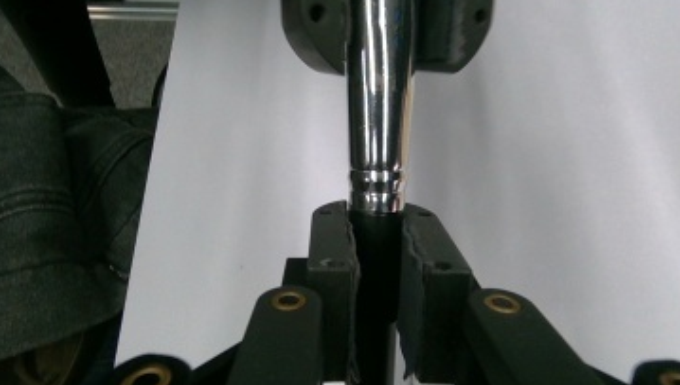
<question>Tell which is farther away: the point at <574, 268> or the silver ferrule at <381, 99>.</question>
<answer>the point at <574, 268></answer>
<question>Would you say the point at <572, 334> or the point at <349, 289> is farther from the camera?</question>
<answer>the point at <572, 334></answer>
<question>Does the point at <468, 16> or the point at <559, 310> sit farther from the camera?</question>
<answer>the point at <559, 310></answer>
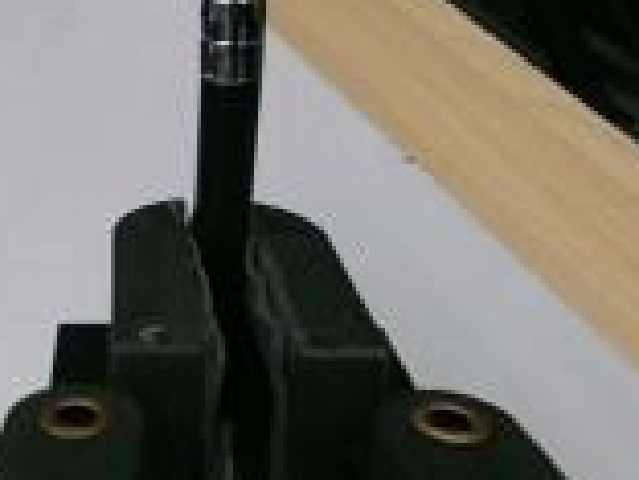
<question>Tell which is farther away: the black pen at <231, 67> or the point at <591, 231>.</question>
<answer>the point at <591, 231></answer>
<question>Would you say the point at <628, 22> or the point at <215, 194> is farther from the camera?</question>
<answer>the point at <628, 22></answer>
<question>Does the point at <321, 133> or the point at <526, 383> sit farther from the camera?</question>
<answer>the point at <321, 133></answer>
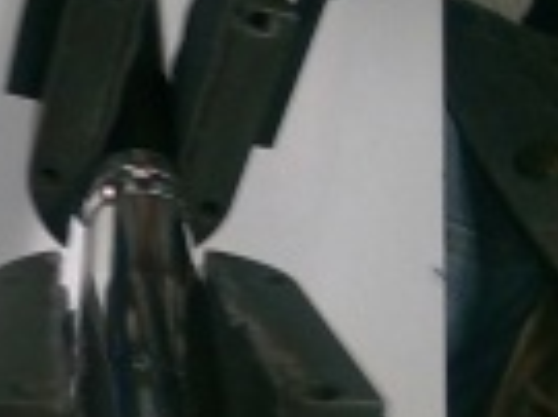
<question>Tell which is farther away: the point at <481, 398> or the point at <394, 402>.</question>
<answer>the point at <481, 398></answer>
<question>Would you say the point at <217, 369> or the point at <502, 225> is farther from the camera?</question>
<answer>the point at <502, 225></answer>
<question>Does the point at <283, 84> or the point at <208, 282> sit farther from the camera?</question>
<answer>the point at <283, 84></answer>
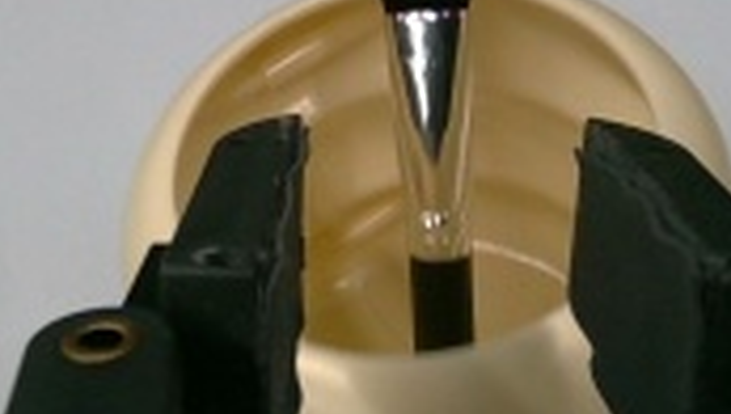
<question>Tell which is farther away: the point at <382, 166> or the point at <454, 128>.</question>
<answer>the point at <382, 166></answer>
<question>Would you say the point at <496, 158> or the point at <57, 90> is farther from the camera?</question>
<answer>the point at <57, 90></answer>
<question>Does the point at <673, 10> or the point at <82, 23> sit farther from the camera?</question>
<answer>the point at <82, 23></answer>
